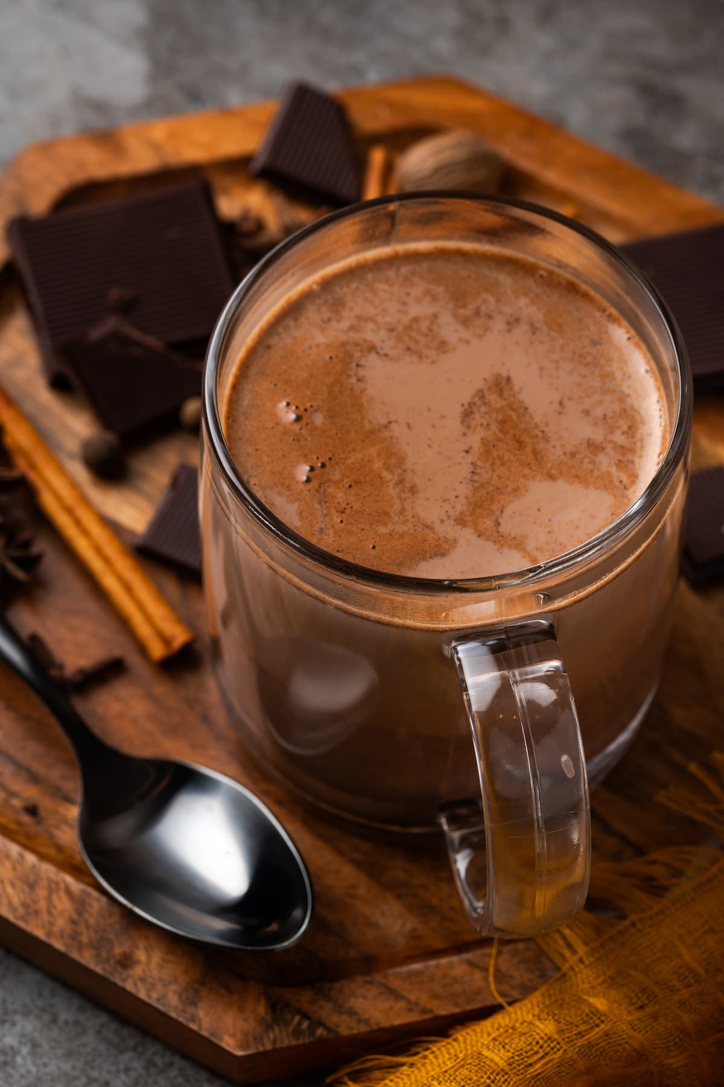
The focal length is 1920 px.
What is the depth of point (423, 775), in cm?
34.8
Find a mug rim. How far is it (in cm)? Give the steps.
Position in the image: (410, 581)
Edges: (202, 402), (688, 424)
Size in pixels = √((688 - 202)² + (424 - 402)²) = 486 px
Physical size ≈ 8.1 cm
Distance from the camera = focal length × physical size / size in pixels = 1920 × 8.1 / 486 = 32.0 cm
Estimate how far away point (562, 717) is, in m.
0.309
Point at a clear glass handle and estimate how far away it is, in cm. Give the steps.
Position in the image: (520, 787)
Edges: (516, 626), (524, 935)
Size in pixels = √((524 - 516)² + (935 - 626)²) = 309 px
Physical size ≈ 5.0 cm
Distance from the camera = focal length × physical size / size in pixels = 1920 × 5.0 / 309 = 31.1 cm
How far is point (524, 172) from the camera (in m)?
0.454
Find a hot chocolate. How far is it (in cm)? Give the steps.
Position in the image: (446, 413)
Edges: (225, 407), (664, 420)
Size in pixels = √((664 - 225)² + (420 - 407)²) = 439 px
Physical size ≈ 7.9 cm
Distance from the camera = focal length × physical size / size in pixels = 1920 × 7.9 / 439 = 34.6 cm
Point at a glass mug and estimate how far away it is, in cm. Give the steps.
Position in the image: (449, 645)
Edges: (411, 199), (487, 933)
Size in pixels = √((487 - 411)² + (933 - 199)²) = 738 px
Physical size ≈ 12.7 cm
Distance from the camera = focal length × physical size / size in pixels = 1920 × 12.7 / 738 = 33.0 cm
